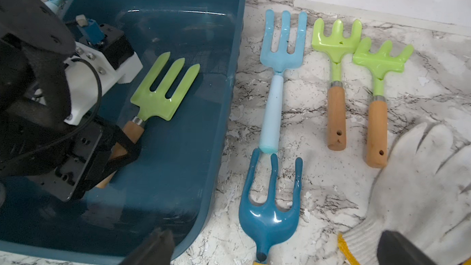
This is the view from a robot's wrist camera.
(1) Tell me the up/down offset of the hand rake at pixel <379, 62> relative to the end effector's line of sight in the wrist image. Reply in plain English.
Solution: The hand rake at pixel <379, 62> is 0.2 inches up.
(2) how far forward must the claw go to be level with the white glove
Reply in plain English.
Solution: 5.1 inches along the approach axis.
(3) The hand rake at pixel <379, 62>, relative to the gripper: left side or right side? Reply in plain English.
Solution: The hand rake at pixel <379, 62>? right.
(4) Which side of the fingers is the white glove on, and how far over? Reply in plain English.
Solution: Probably 6.8 inches right.
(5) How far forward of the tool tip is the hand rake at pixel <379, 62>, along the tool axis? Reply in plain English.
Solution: 10.5 inches from the fingertips.
